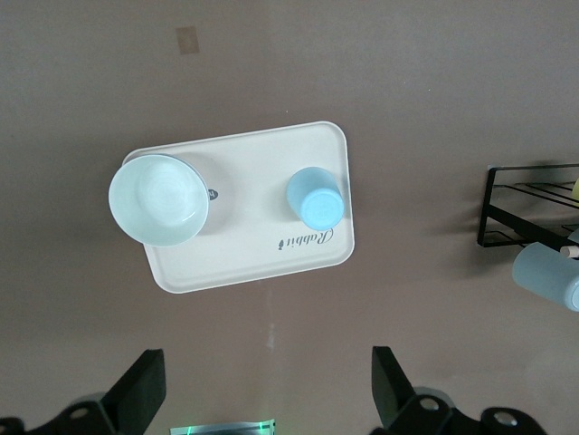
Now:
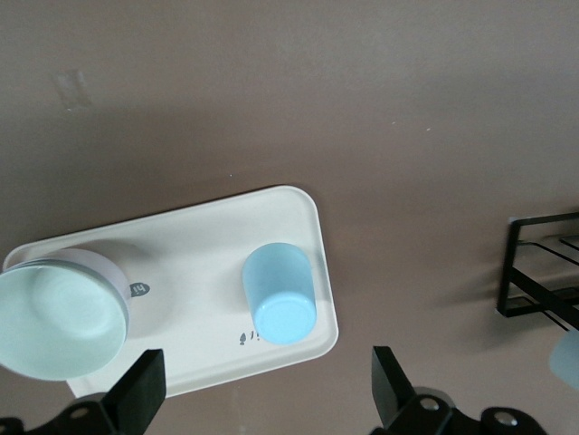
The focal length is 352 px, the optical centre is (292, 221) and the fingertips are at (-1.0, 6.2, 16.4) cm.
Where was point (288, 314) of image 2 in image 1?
[325, 204]
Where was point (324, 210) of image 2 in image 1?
[350, 144]
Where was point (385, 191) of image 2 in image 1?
[396, 134]
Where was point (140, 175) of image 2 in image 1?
[224, 105]
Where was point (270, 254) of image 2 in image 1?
[311, 171]
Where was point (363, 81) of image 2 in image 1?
[384, 50]
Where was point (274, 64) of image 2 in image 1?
[324, 33]
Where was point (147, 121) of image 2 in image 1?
[235, 67]
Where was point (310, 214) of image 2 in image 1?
[340, 145]
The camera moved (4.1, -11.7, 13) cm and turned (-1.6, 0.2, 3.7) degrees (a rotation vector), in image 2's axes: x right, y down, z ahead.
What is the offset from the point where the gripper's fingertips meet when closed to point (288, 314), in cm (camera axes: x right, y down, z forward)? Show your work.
In image 1: (325, 204)
Lens distortion: small
Corrected for the turn = (325, 204) rotated by (1.6, -0.2, -3.7) degrees = (322, 192)
Shift in y = 192 - 314 = -122 px
Pixels from centre = 192 - 221 = -29 px
Depth = (focal length · move down - pixels from centre · move ahead) / shift = (352 · (-11.7) - (-29) · 13) / (-122) = (-4118.4 - (-377)) / (-122) = -3741.4 / (-122) = 30.7 cm
Right of the camera = (x - centre x) · depth / focal length = (288 - 292) · 30.7 / 352 = -0.3 cm
Down from the camera = (y - centre y) · depth / focal length = (314 - 221) · 30.7 / 352 = 8.1 cm
From the fingertips = (right, down, depth) - fingertips = (-0.3, 8.1, 30.7) - (-1.0, 6.2, 16.4) = (0.7, 1.9, 14.3) cm
Is that point where the fingertips would close? no
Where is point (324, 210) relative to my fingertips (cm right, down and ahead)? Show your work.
In image 1: (350, 144)
Lens distortion: small
Corrected for the turn = (350, 144) rotated by (1.6, -0.2, -3.7) degrees = (344, 130)
Shift in y = 130 - 210 = -80 px
Pixels from centre = 130 - 221 = -91 px
Depth = (focal length · move down - pixels from centre · move ahead) / shift = (352 · (-11.7) - (-91) · 13) / (-80) = (-4118.4 - (-1183)) / (-80) = -2935.4 / (-80) = 36.7 cm
Right of the camera = (x - centre x) · depth / focal length = (324 - 292) · 36.7 / 352 = 3.3 cm
Down from the camera = (y - centre y) · depth / focal length = (210 - 221) · 36.7 / 352 = -1.1 cm
From the fingertips = (right, down, depth) - fingertips = (3.3, -1.1, 36.7) - (-1.0, 6.2, 16.4) = (4.3, -7.3, 20.3) cm
Is that point where the fingertips would close? no
